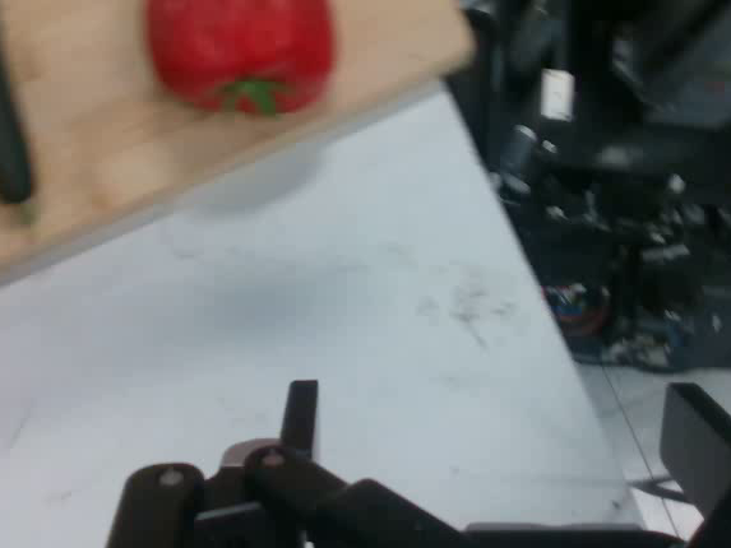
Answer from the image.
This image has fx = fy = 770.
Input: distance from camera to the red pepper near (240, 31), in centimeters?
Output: About 31.4 cm
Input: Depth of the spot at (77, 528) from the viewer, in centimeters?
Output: About 33.6 cm
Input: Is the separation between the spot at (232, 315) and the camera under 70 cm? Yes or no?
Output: Yes
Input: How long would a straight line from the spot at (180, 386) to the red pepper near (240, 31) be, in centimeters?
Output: About 15.7 cm
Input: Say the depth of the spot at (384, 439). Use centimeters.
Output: About 34.8 cm
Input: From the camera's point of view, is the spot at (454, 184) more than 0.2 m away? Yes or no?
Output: Yes
